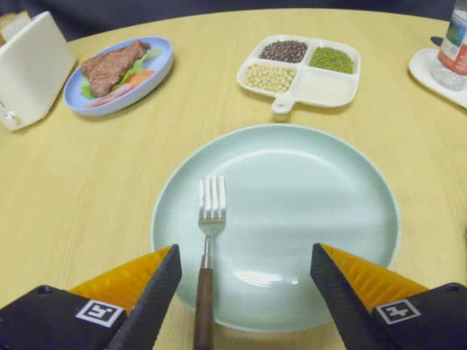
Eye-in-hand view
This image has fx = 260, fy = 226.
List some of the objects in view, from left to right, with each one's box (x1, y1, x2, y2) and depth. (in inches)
blue plate: [63, 37, 173, 116]; 14.8 in
steak: [81, 41, 149, 97]; 14.1 in
light green plate: [151, 124, 400, 332]; 8.9 in
white divided tray: [236, 35, 361, 115]; 12.6 in

